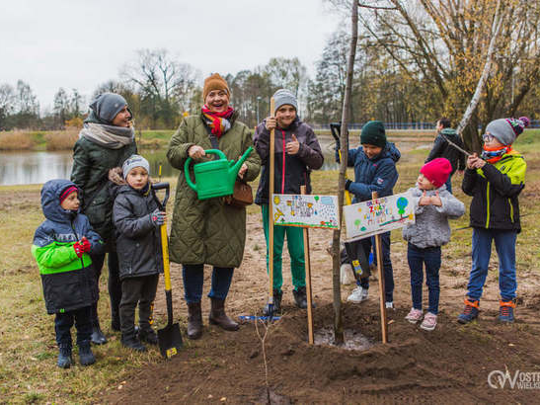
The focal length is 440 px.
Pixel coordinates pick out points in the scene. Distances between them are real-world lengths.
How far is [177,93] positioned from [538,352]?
5495cm

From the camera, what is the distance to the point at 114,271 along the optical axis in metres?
3.90

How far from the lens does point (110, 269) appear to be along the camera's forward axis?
3.90m

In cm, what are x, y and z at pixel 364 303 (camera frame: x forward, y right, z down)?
(440, 96, 102)

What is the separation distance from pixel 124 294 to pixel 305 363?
5.09ft

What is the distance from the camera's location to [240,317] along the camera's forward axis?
4.15m

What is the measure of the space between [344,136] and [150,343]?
7.66 feet

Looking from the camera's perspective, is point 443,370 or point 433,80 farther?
point 433,80

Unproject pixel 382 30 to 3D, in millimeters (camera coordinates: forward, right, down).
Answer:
(13548, 3499, -5353)

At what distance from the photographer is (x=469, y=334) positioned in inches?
138

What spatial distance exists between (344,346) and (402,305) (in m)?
1.11

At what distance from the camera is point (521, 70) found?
1096cm

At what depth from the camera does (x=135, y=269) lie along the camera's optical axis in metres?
3.47

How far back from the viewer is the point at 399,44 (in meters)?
13.5

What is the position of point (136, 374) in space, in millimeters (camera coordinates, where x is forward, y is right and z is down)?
(3176, -960, 1242)

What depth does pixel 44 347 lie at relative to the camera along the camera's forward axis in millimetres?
3697

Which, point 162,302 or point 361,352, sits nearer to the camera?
point 361,352

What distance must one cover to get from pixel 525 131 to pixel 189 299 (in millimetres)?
32826

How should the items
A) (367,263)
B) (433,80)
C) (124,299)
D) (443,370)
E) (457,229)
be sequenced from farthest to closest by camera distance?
(433,80), (457,229), (367,263), (124,299), (443,370)

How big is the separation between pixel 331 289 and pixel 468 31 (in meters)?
8.95

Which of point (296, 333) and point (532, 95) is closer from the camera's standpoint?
point (296, 333)

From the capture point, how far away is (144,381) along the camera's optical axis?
3.06 m

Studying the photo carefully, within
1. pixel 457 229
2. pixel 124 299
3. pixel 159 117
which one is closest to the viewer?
pixel 124 299
